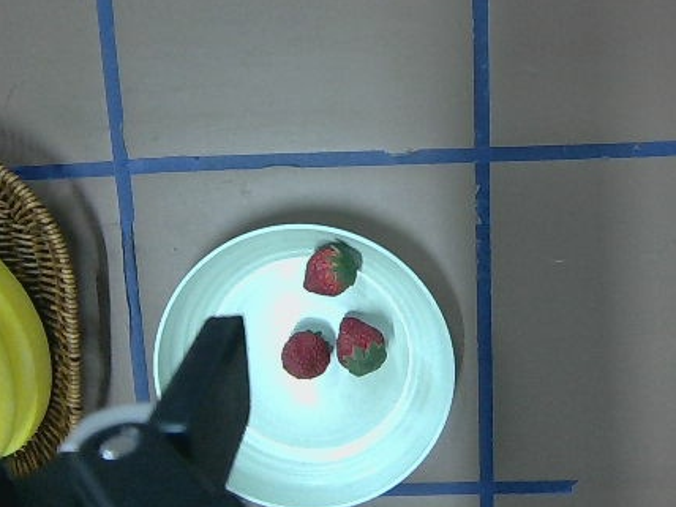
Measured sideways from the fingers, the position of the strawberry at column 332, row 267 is 69 millimetres to the left.
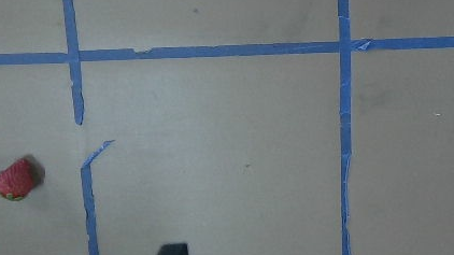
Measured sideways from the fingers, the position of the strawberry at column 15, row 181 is 269 millimetres to the left.
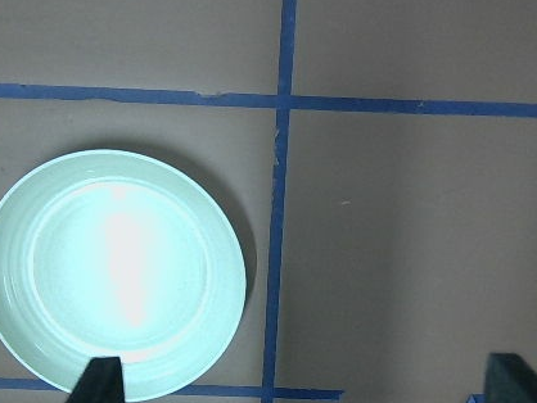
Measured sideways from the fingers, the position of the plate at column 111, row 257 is 131 millimetres to the left.
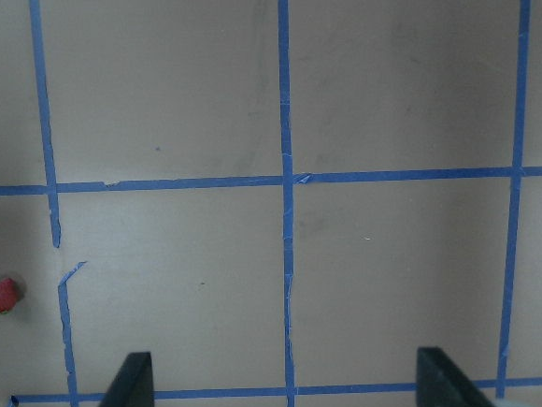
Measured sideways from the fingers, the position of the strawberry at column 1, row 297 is 268 millimetres to the left.
